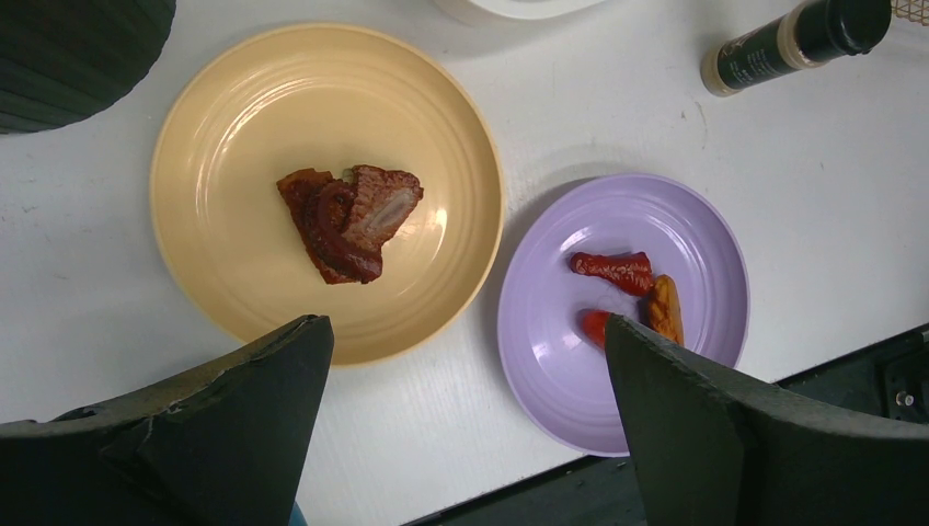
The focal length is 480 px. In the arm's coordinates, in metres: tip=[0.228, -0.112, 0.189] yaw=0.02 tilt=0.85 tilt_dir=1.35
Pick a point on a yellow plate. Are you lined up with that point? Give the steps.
Yellow plate: at (323, 98)
Going straight down, the gripper lands at: (403, 281)
Gap right in the image ≈ -0.049 m
Gap up in the image ≈ 0.113 m
Image right, in the arm's axes = (cos(yaw), sin(yaw)) = (cos(0.02), sin(0.02)) = (1.000, 0.020)
Image up, in the arm's axes = (-sin(yaw), cos(yaw)) = (-0.020, 1.000)
Move = gap right · image right + gap up · image up = -0.049 · (1.000, 0.020) + 0.113 · (-0.020, 1.000) = (-0.051, 0.112) m
Target = tip + move = (0.228, -0.112) + (-0.051, 0.112) = (0.177, 0.000) m
Distance to move = √((-0.051)² + 0.112²) = 0.123 m
Lined up (within 0.02 m)? 0.123 ≥ 0.02, so no
